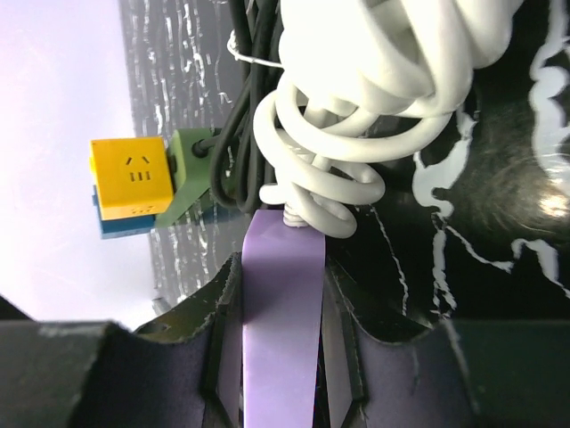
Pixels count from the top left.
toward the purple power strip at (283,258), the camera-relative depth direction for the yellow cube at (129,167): closer
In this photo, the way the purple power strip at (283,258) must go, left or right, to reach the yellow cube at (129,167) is left.
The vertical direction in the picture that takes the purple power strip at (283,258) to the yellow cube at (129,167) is up.
